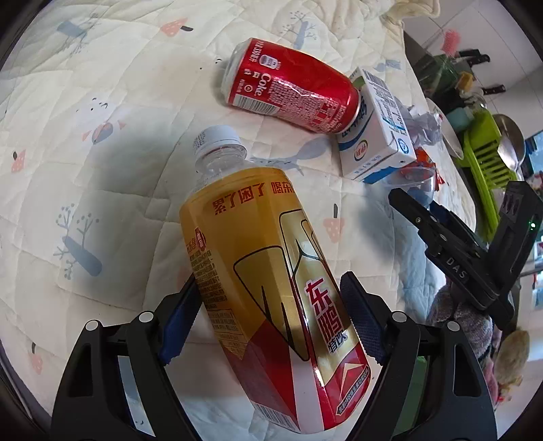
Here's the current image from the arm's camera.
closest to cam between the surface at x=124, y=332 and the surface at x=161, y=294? the surface at x=124, y=332
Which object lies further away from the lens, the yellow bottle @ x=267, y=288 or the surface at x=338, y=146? the surface at x=338, y=146
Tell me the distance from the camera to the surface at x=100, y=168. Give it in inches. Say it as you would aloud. five inches
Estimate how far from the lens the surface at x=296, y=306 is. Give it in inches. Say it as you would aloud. three inches
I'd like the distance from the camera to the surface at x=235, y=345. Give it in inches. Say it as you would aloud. three inches
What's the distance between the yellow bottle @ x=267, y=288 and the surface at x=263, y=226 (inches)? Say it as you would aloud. one inch
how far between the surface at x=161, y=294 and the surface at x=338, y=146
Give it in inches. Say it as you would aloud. eight inches
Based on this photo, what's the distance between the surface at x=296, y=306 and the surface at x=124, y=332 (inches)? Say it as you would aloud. three inches
